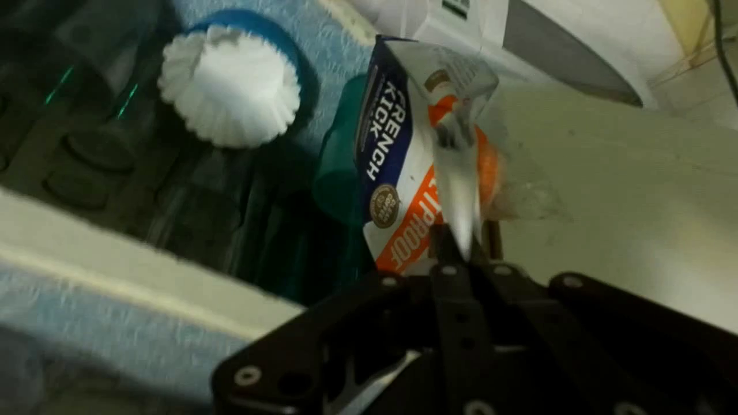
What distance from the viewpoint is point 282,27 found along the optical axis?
0.397 m

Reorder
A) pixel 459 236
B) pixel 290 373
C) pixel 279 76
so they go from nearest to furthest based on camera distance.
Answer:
1. pixel 290 373
2. pixel 459 236
3. pixel 279 76

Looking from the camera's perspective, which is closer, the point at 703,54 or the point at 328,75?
the point at 328,75

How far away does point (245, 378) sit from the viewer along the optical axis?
0.084 m

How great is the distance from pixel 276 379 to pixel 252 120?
0.370 m

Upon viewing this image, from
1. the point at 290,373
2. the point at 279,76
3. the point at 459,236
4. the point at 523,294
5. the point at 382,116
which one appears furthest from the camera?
the point at 279,76

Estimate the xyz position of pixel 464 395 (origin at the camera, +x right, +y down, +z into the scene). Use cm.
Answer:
(1.6, 3.2, 7.2)

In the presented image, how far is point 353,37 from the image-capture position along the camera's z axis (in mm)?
410

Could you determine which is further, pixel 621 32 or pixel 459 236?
pixel 621 32

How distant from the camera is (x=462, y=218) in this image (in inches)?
6.34

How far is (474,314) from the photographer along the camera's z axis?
0.325 ft

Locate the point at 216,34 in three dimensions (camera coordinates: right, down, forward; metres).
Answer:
(-0.136, -0.154, 0.372)

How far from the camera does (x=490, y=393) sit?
7.3 centimetres

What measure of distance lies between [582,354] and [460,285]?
0.040 m

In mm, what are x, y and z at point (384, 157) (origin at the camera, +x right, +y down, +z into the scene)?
(7, -27, 215)

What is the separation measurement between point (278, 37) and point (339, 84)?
92mm

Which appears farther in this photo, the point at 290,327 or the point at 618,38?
the point at 618,38

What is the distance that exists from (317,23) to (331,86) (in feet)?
0.237

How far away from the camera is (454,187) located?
0.167 metres

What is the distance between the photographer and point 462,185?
0.166 m

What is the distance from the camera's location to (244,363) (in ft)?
0.291

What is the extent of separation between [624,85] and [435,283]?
2.838 feet

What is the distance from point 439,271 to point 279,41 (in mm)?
323
